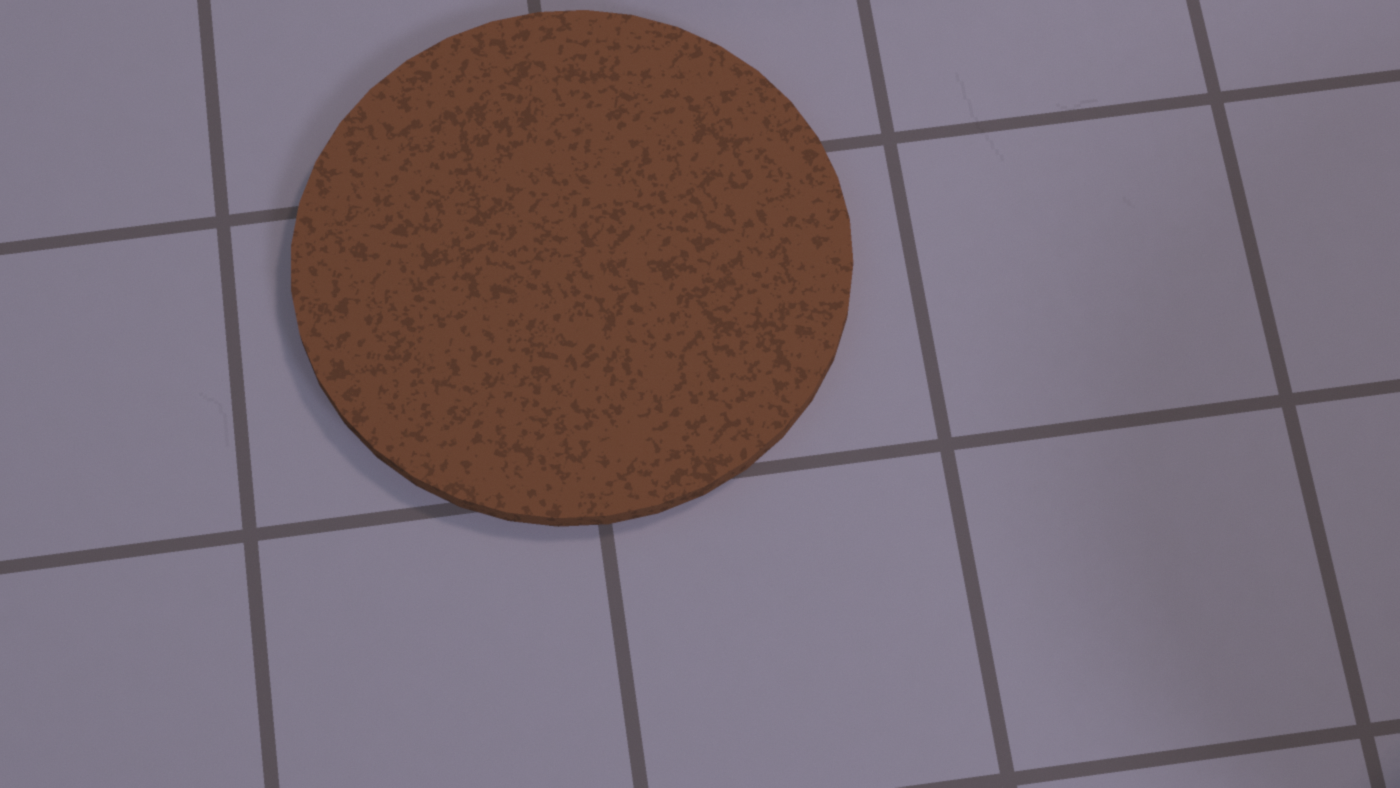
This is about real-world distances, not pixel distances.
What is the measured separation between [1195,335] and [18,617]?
20.1cm

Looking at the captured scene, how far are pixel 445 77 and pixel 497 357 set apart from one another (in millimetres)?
54

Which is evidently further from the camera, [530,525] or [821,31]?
[821,31]

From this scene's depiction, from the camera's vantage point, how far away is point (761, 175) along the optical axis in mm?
512

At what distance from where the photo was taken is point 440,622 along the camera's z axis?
0.485 metres

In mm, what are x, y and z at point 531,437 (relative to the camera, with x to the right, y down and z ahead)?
(-28, 7, 493)

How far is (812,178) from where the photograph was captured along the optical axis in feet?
1.681

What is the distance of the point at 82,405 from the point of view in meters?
0.500

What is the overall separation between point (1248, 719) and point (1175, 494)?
4.0cm

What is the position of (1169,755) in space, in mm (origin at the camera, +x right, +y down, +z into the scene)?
(75, 58, 476)

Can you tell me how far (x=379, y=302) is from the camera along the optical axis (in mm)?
503

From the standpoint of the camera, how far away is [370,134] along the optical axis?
1.691 feet

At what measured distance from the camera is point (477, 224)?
1.669 feet

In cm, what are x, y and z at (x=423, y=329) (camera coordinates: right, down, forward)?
(-4.7, -1.1, 50.1)

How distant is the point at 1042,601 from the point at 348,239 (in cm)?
13.2

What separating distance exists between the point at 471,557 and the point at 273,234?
69 mm

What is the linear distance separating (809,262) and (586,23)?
0.198 feet

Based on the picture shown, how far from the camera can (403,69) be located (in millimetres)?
520

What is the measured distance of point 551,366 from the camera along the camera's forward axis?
0.498m

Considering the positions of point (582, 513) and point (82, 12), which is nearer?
point (582, 513)
